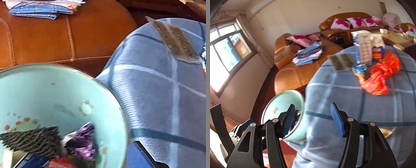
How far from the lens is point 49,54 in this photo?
0.74 m

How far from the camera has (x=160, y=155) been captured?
192mm

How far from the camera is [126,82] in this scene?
266 mm

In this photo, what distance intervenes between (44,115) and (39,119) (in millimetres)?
17

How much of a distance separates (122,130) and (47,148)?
0.11 metres

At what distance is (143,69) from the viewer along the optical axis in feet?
0.94

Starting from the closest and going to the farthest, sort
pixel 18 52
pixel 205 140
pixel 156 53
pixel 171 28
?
1. pixel 205 140
2. pixel 156 53
3. pixel 171 28
4. pixel 18 52

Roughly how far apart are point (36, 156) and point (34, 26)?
2.087ft

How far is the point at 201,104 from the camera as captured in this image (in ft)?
0.89

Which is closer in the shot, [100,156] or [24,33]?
[100,156]

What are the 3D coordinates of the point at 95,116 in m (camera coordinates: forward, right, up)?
(0.286, -0.010, -0.048)

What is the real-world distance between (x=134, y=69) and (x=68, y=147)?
0.500 feet

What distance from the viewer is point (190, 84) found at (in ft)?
0.96

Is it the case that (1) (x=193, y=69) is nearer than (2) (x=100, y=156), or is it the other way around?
(2) (x=100, y=156)

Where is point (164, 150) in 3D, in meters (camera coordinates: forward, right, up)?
(0.196, 0.071, -0.070)

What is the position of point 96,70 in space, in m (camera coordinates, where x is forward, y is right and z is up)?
(0.863, -0.030, 0.059)

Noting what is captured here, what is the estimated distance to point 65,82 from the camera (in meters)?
0.29

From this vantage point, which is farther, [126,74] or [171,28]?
[171,28]

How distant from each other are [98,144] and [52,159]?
74 mm

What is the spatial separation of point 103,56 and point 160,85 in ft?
1.89

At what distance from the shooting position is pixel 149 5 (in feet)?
6.38

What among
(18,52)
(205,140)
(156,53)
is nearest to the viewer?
(205,140)

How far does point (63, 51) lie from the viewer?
2.516 feet
